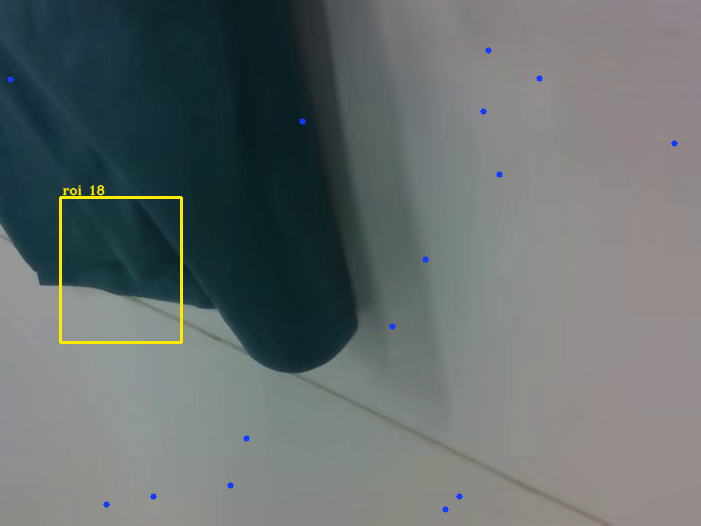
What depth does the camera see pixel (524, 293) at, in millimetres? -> 224
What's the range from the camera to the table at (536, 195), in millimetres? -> 207
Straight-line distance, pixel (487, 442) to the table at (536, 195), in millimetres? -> 109
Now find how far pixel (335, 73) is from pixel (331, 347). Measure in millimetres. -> 97
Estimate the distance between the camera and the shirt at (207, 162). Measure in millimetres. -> 204
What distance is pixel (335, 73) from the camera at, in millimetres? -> 234
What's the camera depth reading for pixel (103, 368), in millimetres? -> 444
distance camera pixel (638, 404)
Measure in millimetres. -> 217
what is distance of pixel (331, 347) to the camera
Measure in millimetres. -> 241
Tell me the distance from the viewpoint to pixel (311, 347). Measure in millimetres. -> 238
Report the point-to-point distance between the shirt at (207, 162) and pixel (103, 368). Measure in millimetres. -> 288
